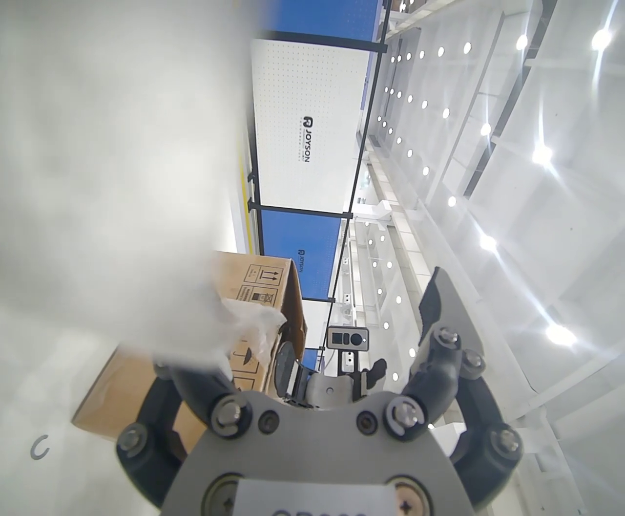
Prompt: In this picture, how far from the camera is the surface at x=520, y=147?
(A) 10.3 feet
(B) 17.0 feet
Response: (B) 17.0 feet

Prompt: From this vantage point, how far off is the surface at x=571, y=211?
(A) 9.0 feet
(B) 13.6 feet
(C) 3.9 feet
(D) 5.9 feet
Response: (B) 13.6 feet

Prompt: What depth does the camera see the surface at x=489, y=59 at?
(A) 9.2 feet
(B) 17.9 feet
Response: (B) 17.9 feet

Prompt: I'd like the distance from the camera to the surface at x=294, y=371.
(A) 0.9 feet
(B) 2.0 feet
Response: (A) 0.9 feet

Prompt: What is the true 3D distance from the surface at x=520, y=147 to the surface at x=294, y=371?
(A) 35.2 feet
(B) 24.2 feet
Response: (B) 24.2 feet

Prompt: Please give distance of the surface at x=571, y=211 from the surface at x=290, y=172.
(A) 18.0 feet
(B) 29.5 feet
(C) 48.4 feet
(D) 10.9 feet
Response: (A) 18.0 feet

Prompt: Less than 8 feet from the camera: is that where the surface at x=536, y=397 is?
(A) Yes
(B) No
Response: (B) No

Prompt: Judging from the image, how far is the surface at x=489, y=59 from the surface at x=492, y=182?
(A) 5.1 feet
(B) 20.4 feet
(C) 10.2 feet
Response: (C) 10.2 feet

